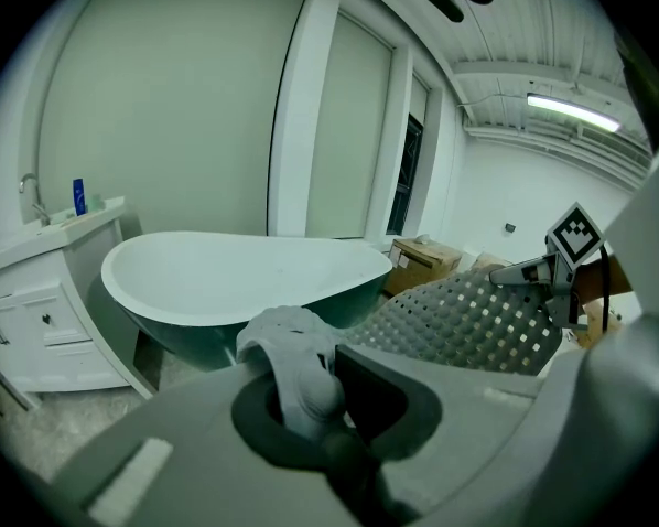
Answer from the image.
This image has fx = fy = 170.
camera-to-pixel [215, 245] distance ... 71.2 centimeters
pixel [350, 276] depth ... 108.4 centimeters
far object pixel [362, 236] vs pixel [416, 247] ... pixel [362, 236]
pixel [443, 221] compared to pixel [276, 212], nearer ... pixel [276, 212]
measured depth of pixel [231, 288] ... 79.1 centimeters
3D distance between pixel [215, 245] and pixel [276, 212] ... 39.3 centimeters
